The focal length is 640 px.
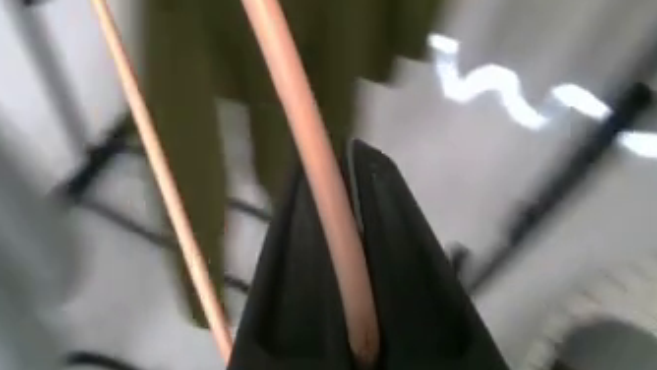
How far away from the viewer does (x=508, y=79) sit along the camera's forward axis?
1.459m

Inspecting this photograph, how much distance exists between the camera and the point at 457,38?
4.757ft

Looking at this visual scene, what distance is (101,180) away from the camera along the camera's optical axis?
124.3 centimetres

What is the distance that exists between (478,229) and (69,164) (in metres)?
0.826

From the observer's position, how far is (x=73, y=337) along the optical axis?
3.614 feet

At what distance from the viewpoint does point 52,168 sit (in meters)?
1.247

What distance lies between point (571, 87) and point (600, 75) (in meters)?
0.065

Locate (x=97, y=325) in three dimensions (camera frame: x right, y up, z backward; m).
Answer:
(-0.413, -0.250, -1.119)

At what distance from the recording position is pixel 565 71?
4.529ft

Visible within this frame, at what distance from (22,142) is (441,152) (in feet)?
2.833

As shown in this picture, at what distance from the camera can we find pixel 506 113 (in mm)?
1436

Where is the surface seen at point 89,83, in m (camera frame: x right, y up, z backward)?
(-0.515, 0.219, -1.345)

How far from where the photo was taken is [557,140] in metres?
1.422

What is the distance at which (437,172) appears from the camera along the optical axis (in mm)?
1342

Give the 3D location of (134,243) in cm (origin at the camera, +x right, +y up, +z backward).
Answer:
(-36.9, -11.0, -119.8)

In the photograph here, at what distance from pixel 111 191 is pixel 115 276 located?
0.175m
